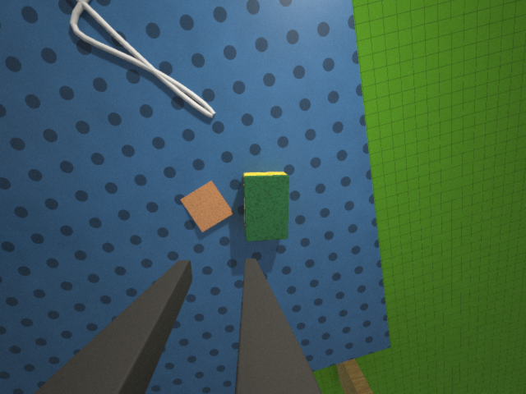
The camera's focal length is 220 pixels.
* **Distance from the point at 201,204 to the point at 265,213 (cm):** 9.3 centimeters
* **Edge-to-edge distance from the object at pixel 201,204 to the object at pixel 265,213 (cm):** 1.7 centimeters
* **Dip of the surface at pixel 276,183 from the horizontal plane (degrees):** 0 degrees
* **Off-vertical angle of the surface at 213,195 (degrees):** 82 degrees
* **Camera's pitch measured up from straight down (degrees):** 16 degrees
